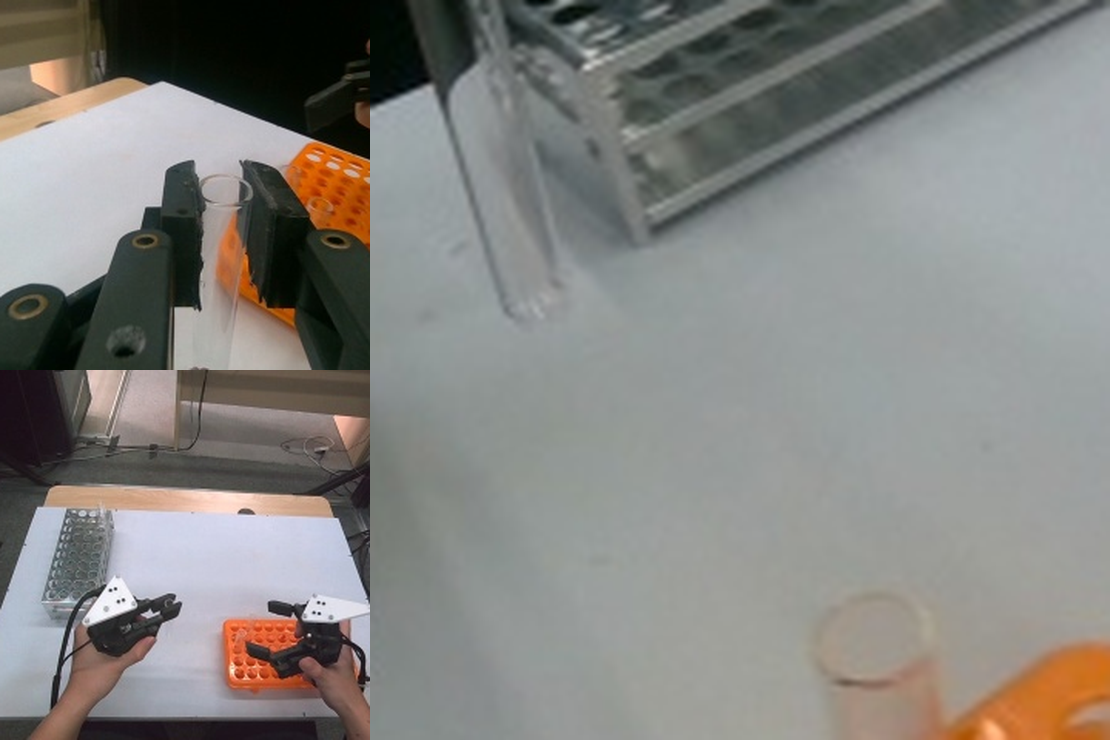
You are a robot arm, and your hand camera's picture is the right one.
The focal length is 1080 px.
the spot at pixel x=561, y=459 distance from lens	33.2 centimeters
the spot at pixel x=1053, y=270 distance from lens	35.1 centimeters
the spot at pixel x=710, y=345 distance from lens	35.7 centimeters
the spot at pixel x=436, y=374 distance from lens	37.7 centimeters
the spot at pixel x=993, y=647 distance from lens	25.2 centimeters
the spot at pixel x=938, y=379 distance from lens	32.4 centimeters
